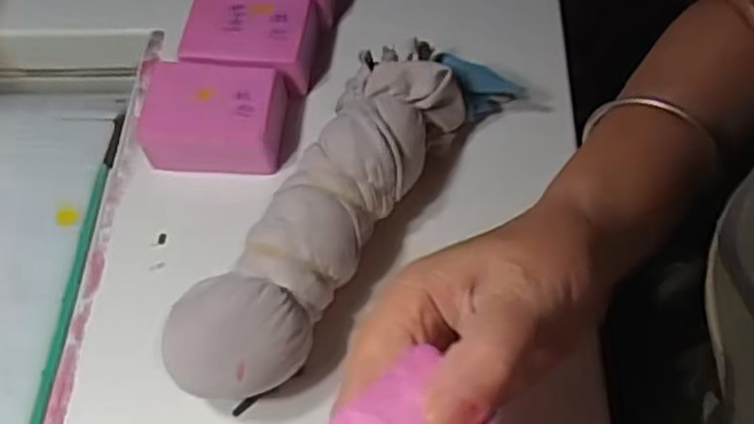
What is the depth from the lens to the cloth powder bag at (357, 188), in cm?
37.6
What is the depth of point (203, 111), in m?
0.401
